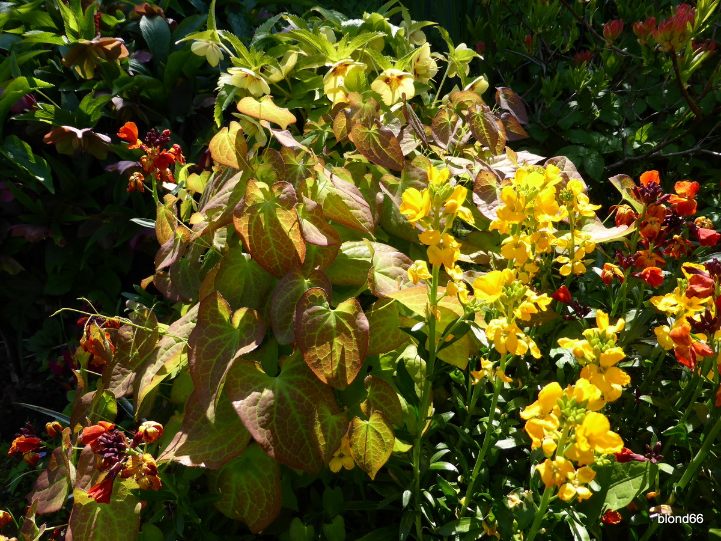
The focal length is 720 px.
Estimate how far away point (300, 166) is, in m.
0.585
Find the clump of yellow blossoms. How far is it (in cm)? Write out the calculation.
Location: (438, 228)
Opposite edges: (431, 166), (447, 294)
Apparent size = √((447 - 431)² + (294 - 166)²) = 129 px
Physical size ≈ 7.5 cm
Depth = focal length · physical size / apparent size = 720 · 7.5 / 129 = 41.9 cm
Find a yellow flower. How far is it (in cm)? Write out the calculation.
Location: (597, 435)
Opposite edges: (581, 423), (619, 451)
Apparent size = √((619 - 581)² + (451 - 423)²) = 47 px
Physical size ≈ 2.3 cm
Depth = focal length · physical size / apparent size = 720 · 2.3 / 47 = 35.2 cm
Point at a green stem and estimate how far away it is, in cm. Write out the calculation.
Location: (486, 439)
Opposite edges: (461, 518), (506, 353)
Apparent size = √((506 - 461)² + (518 - 353)²) = 171 px
Physical size ≈ 11.0 cm
Depth = focal length · physical size / apparent size = 720 · 11.0 / 171 = 46.3 cm
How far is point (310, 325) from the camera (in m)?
0.480
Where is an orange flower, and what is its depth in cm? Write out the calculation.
Location: (688, 346)
Opposite edges: (674, 329), (695, 368)
Apparent size = √((695 - 674)² + (368 - 329)²) = 44 px
Physical size ≈ 2.7 cm
Depth = focal length · physical size / apparent size = 720 · 2.7 / 44 = 44.2 cm
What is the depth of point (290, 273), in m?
0.514
